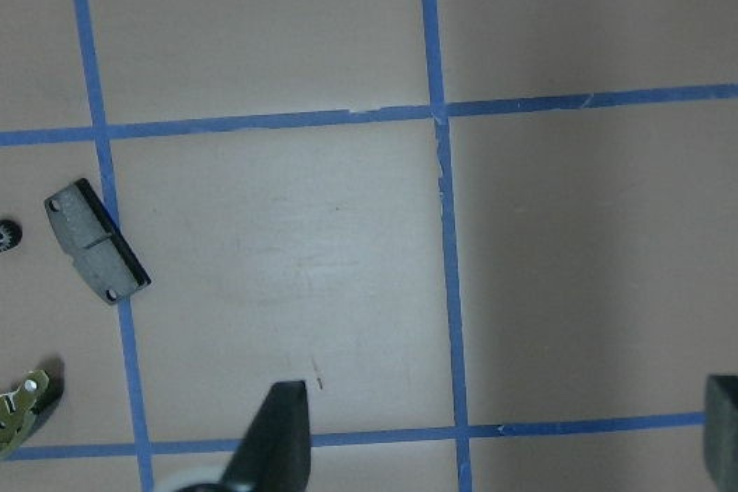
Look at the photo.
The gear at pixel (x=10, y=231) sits 0.444 m from the gripper's fingertips.
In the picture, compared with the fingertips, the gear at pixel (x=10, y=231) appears higher.
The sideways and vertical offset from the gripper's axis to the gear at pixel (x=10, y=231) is 0.329 m to the left and 0.029 m down.
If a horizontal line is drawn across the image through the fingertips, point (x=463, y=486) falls below it.
